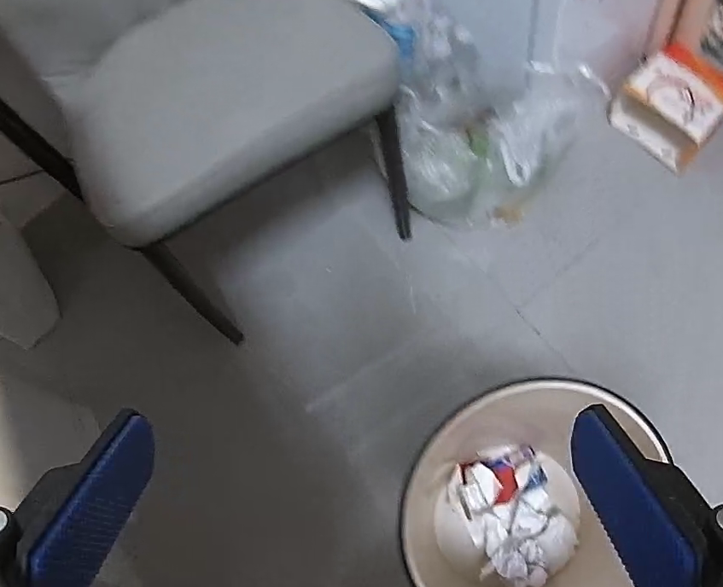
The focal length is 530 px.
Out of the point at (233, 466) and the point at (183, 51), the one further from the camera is the point at (233, 466).
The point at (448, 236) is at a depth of 98 cm.
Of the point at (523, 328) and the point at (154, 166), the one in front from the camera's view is the point at (154, 166).
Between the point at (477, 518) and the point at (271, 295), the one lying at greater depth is the point at (271, 295).
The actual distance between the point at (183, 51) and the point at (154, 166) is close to 21 cm.
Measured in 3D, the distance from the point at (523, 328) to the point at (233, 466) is 56 cm.
